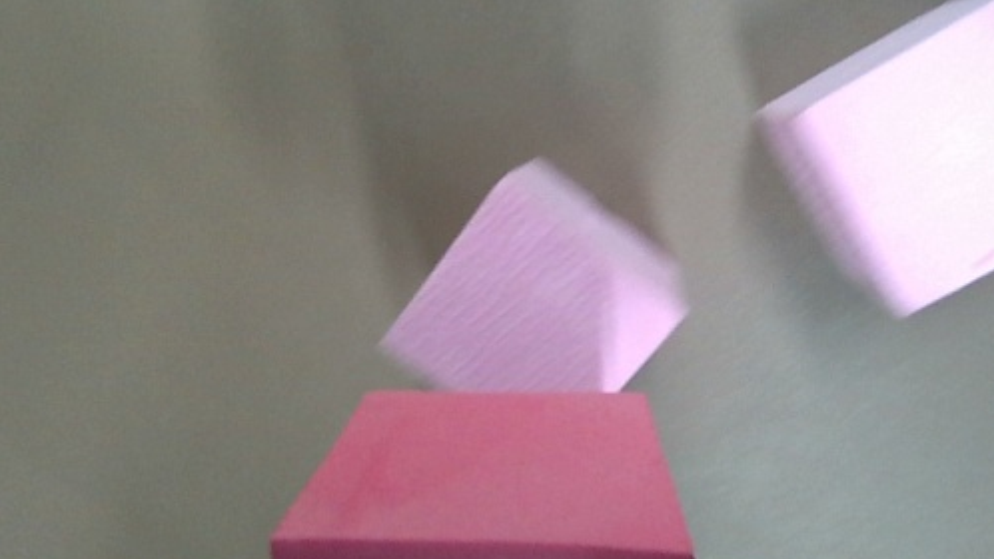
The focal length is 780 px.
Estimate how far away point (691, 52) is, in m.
0.247
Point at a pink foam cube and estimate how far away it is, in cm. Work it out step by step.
Pixel: (533, 308)
Opposite edges: (450, 246), (629, 380)
Apparent size = sqrt((629 - 450)^2 + (380 - 246)^2) = 224 px
Real size ≈ 6.0 cm
Depth = focal length * real size / apparent size = 780 * 6.0 / 224 = 20.9 cm
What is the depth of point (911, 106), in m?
0.187
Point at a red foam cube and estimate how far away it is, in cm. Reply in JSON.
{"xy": [480, 558], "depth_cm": 10.9}
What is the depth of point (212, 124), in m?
0.270
